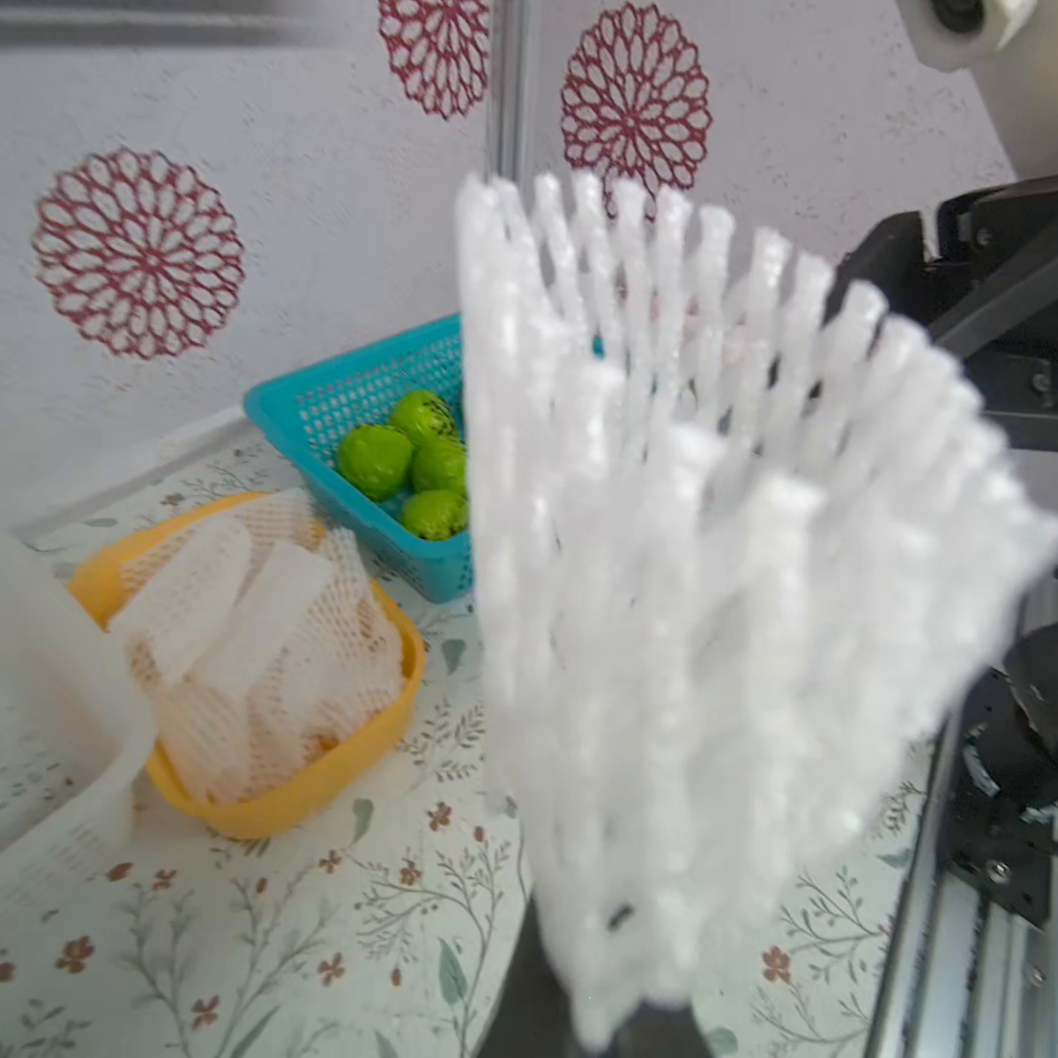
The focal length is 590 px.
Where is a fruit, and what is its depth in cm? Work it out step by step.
Location: (376, 450)
Edges: (348, 434), (404, 481)
Span in the image = √((404 - 348)² + (481 - 434)²) = 73 px
True span ≈ 6.5 cm
Depth = focal length × true span / span in the image = 590 × 6.5 / 73 = 52.5 cm
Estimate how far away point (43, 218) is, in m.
0.458
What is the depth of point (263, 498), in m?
0.460
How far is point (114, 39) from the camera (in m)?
0.448
